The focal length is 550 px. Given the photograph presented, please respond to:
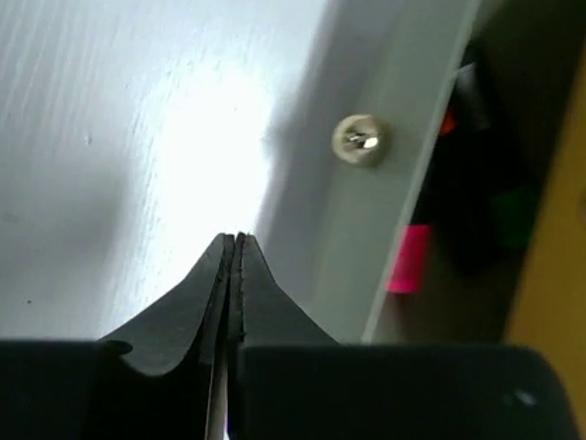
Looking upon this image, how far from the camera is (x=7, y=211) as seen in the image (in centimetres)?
23.9

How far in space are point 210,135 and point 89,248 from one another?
7.8 centimetres

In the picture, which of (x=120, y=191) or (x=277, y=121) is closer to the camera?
(x=120, y=191)

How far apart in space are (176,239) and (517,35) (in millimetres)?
184

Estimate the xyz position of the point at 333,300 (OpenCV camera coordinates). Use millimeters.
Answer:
(16, 32, 225)

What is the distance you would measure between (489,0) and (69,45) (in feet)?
0.611

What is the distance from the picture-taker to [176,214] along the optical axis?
265 mm

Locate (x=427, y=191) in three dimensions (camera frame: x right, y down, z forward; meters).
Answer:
(0.065, -0.014, 0.270)

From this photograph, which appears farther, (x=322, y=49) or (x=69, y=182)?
(x=322, y=49)

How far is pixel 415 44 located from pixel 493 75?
65 millimetres

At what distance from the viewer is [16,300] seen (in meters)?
0.245

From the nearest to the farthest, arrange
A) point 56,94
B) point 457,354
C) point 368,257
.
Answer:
point 457,354, point 368,257, point 56,94

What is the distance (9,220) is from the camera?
240mm

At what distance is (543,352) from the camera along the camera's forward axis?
19.6 cm

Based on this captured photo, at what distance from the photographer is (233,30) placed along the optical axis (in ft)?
0.862

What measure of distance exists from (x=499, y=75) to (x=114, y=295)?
0.213 meters

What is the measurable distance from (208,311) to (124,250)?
0.580 feet

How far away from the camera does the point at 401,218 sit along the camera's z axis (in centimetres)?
19.6

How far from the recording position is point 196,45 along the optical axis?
0.846ft

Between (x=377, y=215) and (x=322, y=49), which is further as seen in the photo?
(x=322, y=49)

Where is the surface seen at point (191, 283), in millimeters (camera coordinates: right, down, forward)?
(-20, 12, 109)

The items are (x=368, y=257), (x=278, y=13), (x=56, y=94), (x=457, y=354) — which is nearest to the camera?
(x=457, y=354)

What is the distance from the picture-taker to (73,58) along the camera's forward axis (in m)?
0.240
